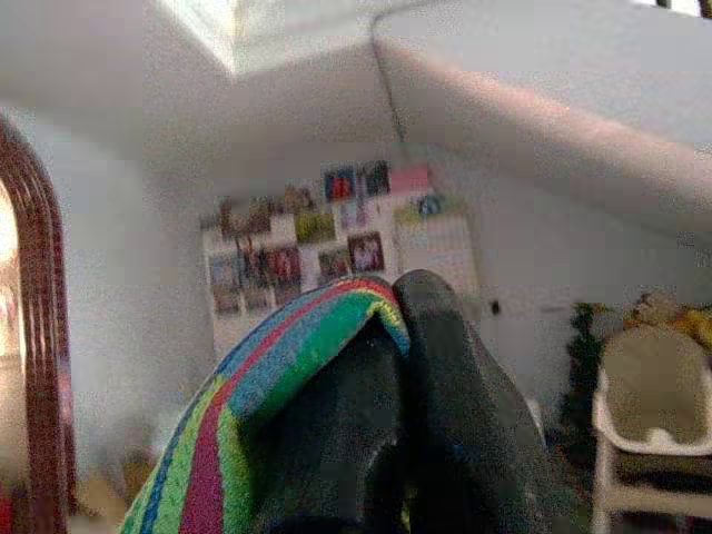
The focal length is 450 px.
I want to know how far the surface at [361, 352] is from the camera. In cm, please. 6.4
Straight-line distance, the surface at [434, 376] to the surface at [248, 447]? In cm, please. 2.6
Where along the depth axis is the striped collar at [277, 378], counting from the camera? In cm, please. 6.1
